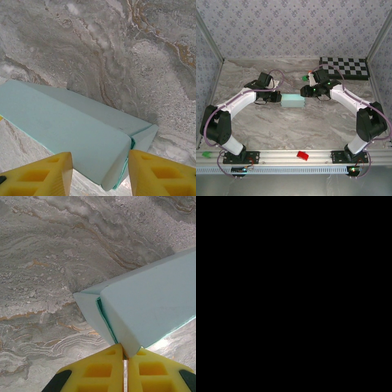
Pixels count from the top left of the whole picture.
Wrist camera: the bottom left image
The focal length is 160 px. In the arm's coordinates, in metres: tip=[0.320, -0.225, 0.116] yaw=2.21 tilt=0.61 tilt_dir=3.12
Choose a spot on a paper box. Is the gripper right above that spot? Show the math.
Paper box: at (173, 298)
Going straight down, the gripper lands at: (90, 326)
Error right in the picture: about 0.023 m
Error up in the picture: about 0.033 m
Picture right, in the arm's axes = (cos(yaw), sin(yaw)) = (cos(2.21), sin(2.21)) = (-0.597, 0.803)
Picture up, in the arm's axes = (-sin(yaw), cos(yaw)) = (-0.803, -0.597)
Move = error right * picture right + error up * picture up = 0.023 * (-0.597, 0.803) + 0.033 * (-0.803, -0.597) = (-0.040, -0.001) m
New position = tip + move = (0.320, -0.225) + (-0.040, -0.001) = (0.280, -0.226) m
Length of the move = sqrt((-0.040)^2 + (-0.001)^2) = 0.040 m
Lined up (within 0.02 m)? 0.040 >= 0.02, so no
